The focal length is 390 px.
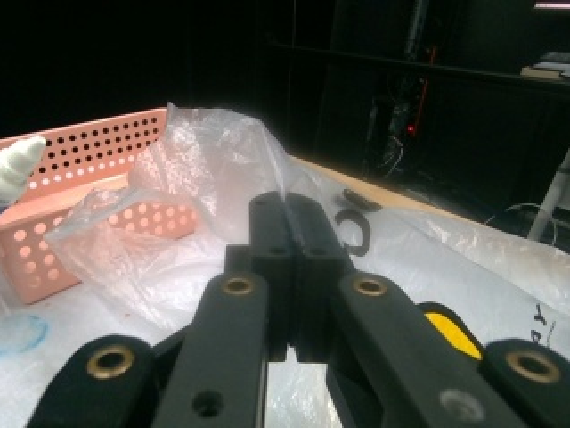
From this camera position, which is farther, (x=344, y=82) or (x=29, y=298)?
(x=344, y=82)

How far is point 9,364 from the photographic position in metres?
0.26

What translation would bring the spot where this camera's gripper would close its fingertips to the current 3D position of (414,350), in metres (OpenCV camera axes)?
(0.020, 0.013, -0.055)

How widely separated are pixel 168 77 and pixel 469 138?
1355 mm

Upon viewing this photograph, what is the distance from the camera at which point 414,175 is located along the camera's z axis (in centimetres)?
207.4

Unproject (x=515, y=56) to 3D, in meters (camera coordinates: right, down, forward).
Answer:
(1.024, -0.705, 1.817)

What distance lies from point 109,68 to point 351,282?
1313 millimetres

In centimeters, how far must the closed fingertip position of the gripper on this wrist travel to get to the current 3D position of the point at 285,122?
159.0

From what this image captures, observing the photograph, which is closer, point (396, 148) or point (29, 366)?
point (29, 366)

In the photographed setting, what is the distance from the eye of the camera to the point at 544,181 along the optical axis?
1.57 metres

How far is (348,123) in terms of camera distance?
5.566ft

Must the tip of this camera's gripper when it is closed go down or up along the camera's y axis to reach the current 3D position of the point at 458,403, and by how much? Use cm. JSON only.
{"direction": "down", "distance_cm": 1.7}

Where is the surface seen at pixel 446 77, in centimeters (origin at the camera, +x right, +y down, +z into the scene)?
(42.1, -35.9, 105.7)

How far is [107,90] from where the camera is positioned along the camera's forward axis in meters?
1.18

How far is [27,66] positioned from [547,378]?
1226mm

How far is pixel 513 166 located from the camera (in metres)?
1.67

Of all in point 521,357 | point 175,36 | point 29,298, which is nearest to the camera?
point 521,357

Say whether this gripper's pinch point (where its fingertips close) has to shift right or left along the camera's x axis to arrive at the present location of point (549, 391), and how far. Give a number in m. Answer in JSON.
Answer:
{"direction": "right", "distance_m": 0.036}

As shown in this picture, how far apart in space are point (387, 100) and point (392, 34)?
0.987 feet

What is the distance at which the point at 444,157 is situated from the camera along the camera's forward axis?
198.0cm

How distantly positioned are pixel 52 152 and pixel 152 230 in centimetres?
20.0

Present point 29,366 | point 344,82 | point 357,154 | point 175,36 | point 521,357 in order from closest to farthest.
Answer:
point 521,357 < point 29,366 < point 175,36 < point 344,82 < point 357,154

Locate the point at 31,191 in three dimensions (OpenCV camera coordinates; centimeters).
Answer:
(-31.2, -2.7, 44.7)

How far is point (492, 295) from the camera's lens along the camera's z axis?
13.28 inches

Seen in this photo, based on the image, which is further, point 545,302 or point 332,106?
point 332,106

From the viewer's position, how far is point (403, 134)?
6.702 feet

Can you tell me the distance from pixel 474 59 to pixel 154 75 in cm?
152.9
